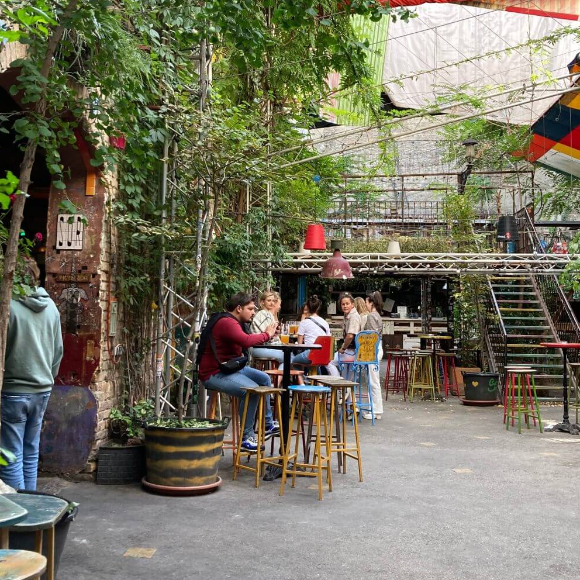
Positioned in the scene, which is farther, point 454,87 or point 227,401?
point 454,87

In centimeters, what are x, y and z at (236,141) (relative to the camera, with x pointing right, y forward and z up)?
(-45, 547, 123)

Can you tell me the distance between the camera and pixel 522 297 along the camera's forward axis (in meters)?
14.9

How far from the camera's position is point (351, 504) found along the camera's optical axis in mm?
4995

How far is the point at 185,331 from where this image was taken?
23.4ft

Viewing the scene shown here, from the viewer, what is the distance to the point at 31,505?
2.71 meters

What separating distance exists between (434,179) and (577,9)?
11.9 m

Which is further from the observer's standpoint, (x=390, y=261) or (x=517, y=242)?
(x=517, y=242)

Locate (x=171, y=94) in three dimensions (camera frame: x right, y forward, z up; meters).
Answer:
(-1.05, 5.75, 1.72)

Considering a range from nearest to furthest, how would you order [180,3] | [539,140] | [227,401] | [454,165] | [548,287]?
[180,3]
[227,401]
[539,140]
[548,287]
[454,165]

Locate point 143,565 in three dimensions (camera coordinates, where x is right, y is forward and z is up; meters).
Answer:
(-0.80, 3.61, -1.50)

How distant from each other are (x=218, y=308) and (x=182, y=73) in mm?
3312

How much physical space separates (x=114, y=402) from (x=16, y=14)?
411 centimetres

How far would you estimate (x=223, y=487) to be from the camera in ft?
18.0

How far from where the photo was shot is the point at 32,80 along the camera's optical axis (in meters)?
3.30

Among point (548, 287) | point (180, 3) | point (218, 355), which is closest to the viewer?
point (180, 3)

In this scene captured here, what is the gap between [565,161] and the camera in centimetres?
1290

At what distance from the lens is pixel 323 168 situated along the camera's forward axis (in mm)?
12468

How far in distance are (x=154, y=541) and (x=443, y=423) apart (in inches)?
240

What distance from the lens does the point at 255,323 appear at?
8320mm

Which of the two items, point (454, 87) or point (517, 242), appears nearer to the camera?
point (454, 87)

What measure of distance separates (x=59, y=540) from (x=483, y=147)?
18.8 metres

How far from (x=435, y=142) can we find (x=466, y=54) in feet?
22.5
